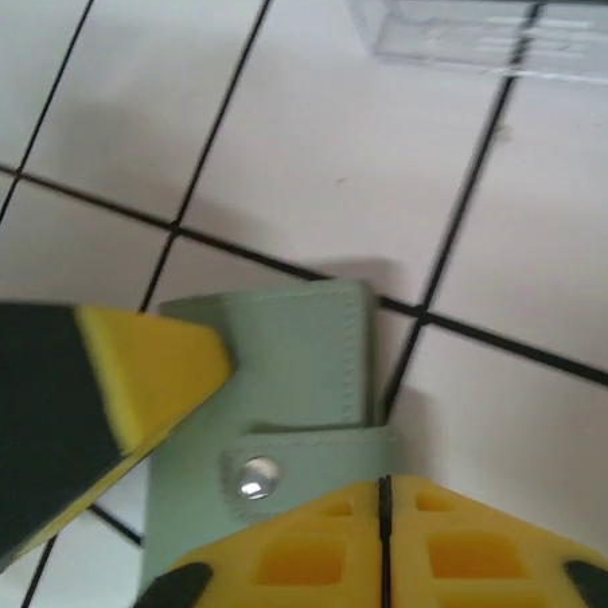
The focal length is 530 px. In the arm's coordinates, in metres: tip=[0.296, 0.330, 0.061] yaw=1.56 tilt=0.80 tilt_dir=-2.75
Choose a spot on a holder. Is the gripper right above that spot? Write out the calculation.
Holder: at (283, 349)
Spot straight below the gripper: (458, 489)
Offset right in the image ~ -0.042 m
Offset up in the image ~ 0.038 m
Image right, in the arm's axes = (cos(yaw), sin(yaw)) = (cos(1.56), sin(1.56)) = (0.011, 1.000)
Image up, in the arm's axes = (-sin(yaw), cos(yaw)) = (-1.000, 0.011)
Move = offset right * image right + offset up * image up = -0.042 * (0.011, 1.000) + 0.038 * (-1.000, 0.011) = (-0.038, -0.042) m
Target = tip + move = (0.296, 0.330) + (-0.038, -0.042) = (0.258, 0.288) m
Distance to move = sqrt((-0.038)**2 + (-0.042)**2) = 0.057 m
Lined up (within 0.02 m)? 0.057 >= 0.02, so no
